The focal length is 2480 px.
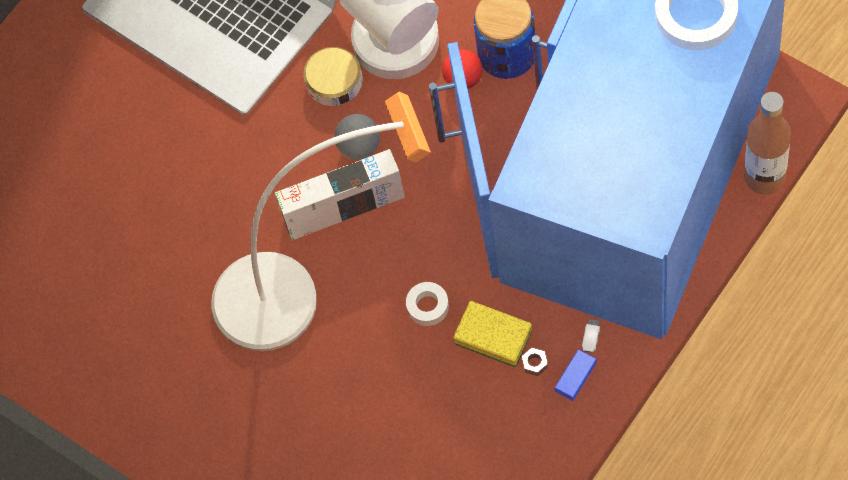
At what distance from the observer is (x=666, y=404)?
14.243ft

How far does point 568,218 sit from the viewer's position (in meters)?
3.263

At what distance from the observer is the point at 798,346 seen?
171.86 inches

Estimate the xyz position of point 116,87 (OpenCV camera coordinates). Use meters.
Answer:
(-0.461, -0.228, 3.721)

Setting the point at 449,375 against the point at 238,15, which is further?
the point at 238,15

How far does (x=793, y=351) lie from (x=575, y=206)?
1205 millimetres

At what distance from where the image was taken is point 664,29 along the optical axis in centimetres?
334.3

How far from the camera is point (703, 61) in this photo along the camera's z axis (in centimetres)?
334.2

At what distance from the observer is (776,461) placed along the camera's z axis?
4282mm

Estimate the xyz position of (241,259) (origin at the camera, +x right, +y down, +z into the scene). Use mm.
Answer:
(-262, 28, 3568)

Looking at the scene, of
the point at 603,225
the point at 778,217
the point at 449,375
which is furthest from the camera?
the point at 778,217

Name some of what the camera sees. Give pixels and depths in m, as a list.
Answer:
- nut (531, 355): 3.476 m

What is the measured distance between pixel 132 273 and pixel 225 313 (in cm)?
16.1

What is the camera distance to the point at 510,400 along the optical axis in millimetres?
3463

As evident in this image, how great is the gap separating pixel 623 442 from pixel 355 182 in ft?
3.316

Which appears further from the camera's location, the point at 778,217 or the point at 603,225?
the point at 778,217

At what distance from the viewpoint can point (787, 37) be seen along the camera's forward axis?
4618 mm

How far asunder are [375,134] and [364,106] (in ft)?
0.296
